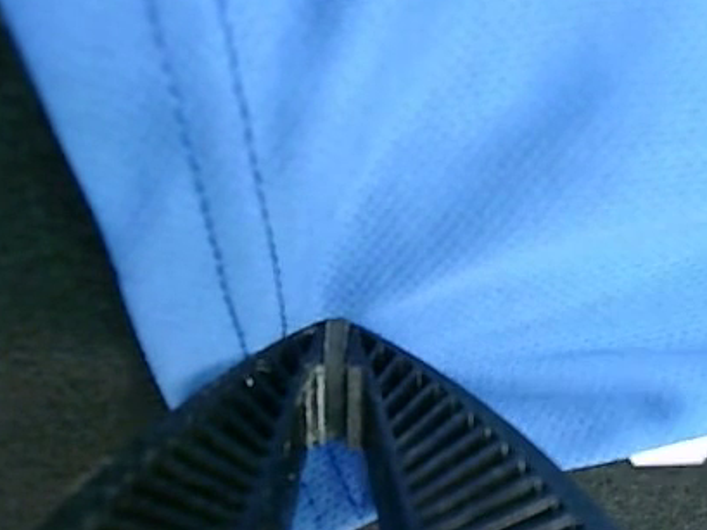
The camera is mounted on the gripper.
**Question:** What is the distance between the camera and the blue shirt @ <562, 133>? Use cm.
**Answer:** Its depth is about 11.9 centimetres.

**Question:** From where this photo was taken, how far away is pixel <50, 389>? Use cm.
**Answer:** About 14.7 centimetres from the camera.

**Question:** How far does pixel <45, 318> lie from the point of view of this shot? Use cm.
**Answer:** 13.8 centimetres or so.

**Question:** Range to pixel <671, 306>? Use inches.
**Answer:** About 5.7 inches.

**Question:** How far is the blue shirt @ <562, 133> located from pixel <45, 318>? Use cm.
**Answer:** Around 9.1 centimetres, point to point.

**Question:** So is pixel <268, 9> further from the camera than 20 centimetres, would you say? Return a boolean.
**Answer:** false

